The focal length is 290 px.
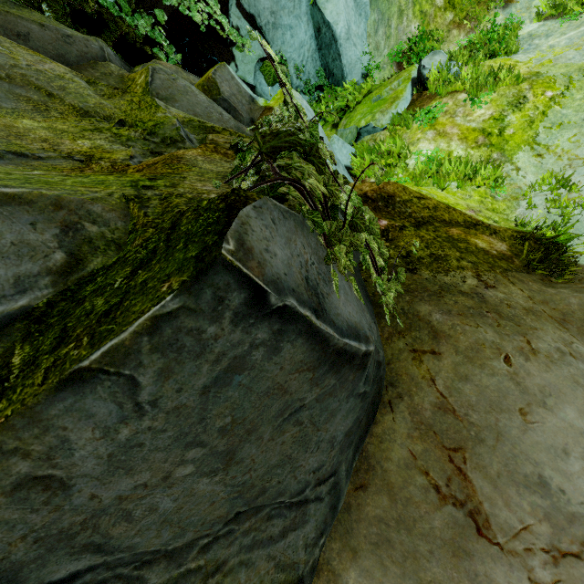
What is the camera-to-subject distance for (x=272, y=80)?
231 centimetres

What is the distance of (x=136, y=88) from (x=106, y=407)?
4822 millimetres

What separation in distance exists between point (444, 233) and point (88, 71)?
5375mm

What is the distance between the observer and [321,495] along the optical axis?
1757 millimetres

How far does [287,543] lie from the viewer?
1.63 m

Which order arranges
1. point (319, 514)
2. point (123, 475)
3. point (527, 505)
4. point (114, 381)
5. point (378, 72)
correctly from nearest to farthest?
1. point (114, 381)
2. point (123, 475)
3. point (319, 514)
4. point (527, 505)
5. point (378, 72)

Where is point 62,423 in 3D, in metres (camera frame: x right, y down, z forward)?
(-0.66, 0.38, 0.84)

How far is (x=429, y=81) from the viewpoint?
21.9ft

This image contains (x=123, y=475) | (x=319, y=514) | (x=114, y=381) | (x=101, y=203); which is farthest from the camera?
(x=319, y=514)

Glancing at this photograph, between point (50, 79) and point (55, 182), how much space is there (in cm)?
258

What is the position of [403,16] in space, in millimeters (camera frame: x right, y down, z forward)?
(3418, -8413, 8930)

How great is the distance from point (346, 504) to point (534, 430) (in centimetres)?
166

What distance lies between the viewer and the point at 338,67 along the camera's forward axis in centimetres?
1009

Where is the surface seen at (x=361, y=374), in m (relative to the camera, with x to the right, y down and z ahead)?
(0.38, 0.45, 1.57)

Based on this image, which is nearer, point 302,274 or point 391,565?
point 302,274

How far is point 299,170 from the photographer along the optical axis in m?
1.38

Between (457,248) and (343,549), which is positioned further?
(457,248)

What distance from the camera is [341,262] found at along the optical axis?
1.50 metres

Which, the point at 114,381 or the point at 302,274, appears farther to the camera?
the point at 302,274

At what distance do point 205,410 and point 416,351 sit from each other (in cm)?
206

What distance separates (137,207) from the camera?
3.98 feet

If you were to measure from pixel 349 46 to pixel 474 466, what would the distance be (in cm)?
1186

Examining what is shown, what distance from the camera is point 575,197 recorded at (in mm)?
4562
